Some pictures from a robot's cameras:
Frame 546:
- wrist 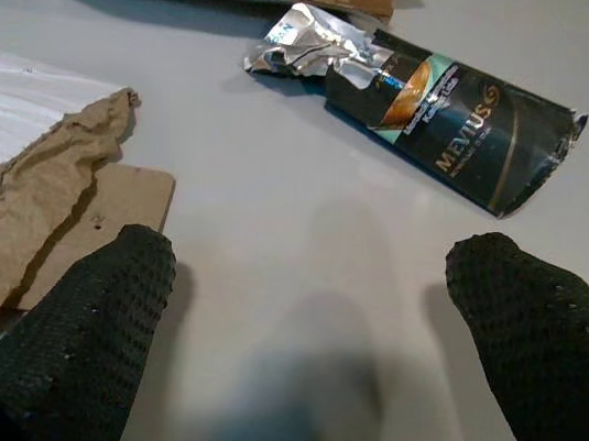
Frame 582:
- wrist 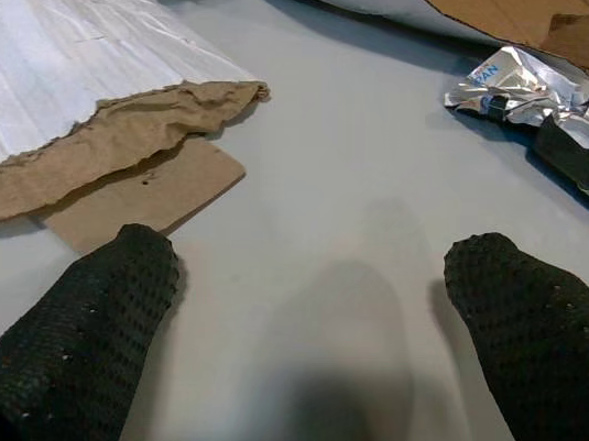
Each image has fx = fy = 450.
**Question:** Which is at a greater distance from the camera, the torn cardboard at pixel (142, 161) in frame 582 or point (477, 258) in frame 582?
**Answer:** the torn cardboard at pixel (142, 161) in frame 582

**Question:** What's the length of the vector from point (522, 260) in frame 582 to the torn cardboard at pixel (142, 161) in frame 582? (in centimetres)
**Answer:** ~9.6 cm

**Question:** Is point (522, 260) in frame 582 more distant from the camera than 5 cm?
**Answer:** yes

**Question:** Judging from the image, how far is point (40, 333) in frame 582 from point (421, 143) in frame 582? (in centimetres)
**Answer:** ~13.8 cm

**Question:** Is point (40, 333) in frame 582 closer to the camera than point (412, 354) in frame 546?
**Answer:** yes

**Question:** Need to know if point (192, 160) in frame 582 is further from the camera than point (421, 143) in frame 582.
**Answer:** no

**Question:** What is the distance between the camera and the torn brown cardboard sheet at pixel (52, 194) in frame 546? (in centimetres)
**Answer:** ~11.8 cm

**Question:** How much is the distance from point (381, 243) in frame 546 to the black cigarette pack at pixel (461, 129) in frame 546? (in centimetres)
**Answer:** ~5.4 cm

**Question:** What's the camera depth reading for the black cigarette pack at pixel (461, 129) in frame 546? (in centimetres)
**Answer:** ~15.5 cm

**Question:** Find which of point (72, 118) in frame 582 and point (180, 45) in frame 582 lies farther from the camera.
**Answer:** point (180, 45) in frame 582

